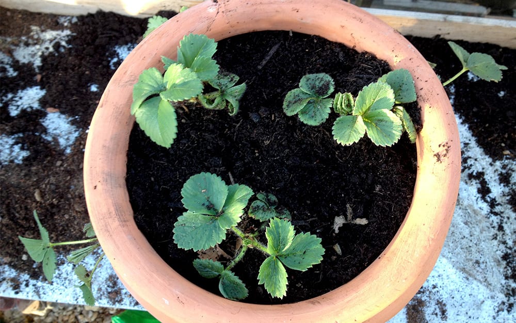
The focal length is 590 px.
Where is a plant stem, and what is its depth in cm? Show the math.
Pixel: (73, 242)
Edges: (48, 245), (96, 240)
Size in the image = sqrt((96 - 48)**2 + (245 - 240)**2) = 48 px
True size ~ 5.8 cm
Depth = focal length * true size / size in the image = 590 * 5.8 / 48 = 71.3 cm
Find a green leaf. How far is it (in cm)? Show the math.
Pixel: (197, 231)
Edges: (173, 230), (225, 233)
Size in the image = sqrt((225 - 173)**2 + (233 - 230)**2) = 52 px
True size ~ 5.2 cm
Depth = focal length * true size / size in the image = 590 * 5.2 / 52 = 59.0 cm
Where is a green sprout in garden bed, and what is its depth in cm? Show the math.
Pixel: (226, 218)
Edges: (181, 199), (305, 270)
Size in the image = sqrt((305 - 181)**2 + (270 - 199)**2) = 143 px
True size ~ 14.3 cm
Depth = focal length * true size / size in the image = 590 * 14.3 / 143 = 59.0 cm
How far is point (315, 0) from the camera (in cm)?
67.7
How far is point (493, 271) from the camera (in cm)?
80.9
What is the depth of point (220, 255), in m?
0.662
